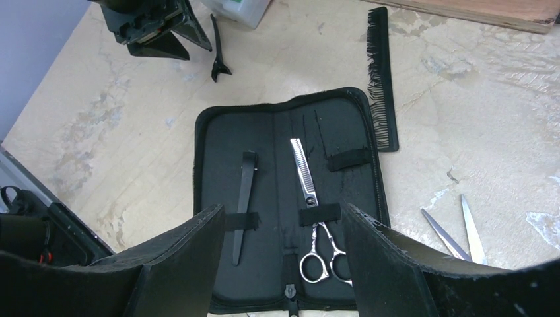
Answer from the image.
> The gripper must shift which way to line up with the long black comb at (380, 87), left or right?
For the long black comb at (380, 87), it's right.
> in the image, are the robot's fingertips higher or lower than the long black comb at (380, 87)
In the image, the robot's fingertips appear lower than the long black comb at (380, 87).
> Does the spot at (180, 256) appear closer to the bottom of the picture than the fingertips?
Yes.
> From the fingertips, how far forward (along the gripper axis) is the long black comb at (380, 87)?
18.0 cm in the pointing direction.
